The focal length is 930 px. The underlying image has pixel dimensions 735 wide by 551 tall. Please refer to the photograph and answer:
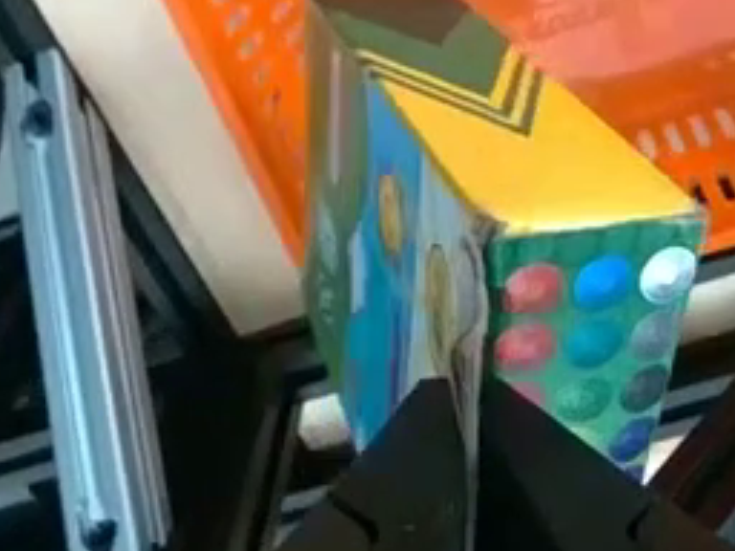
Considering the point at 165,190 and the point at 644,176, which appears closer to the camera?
the point at 644,176

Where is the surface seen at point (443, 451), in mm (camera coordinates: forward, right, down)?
(85, 7, 16)

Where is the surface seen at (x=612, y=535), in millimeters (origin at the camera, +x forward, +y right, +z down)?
(68, 18, 19)

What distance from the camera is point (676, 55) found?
0.25 metres

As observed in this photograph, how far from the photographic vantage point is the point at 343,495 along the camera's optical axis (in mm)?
76

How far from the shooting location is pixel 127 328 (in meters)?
0.26

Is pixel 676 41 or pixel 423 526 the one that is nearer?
pixel 423 526

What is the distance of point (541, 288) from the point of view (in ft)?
0.34

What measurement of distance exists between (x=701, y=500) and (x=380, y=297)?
0.288ft

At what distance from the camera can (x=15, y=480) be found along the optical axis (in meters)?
0.34

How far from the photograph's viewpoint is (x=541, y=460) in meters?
0.08

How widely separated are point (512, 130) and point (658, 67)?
151mm

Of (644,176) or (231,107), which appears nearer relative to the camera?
(644,176)

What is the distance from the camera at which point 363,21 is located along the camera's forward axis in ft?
0.52

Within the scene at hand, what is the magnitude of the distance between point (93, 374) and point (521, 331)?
17.2cm

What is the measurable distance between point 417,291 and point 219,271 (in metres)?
0.18

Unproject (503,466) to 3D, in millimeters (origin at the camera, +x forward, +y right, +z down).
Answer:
(83, 12, 17)

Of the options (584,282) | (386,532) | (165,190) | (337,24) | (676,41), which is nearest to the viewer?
(386,532)

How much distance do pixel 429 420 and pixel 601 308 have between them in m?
0.03

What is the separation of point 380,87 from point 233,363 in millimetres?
182

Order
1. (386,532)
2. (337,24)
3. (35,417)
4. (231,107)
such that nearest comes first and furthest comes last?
(386,532), (337,24), (231,107), (35,417)

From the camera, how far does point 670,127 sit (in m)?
0.25

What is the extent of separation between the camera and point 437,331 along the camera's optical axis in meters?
0.12
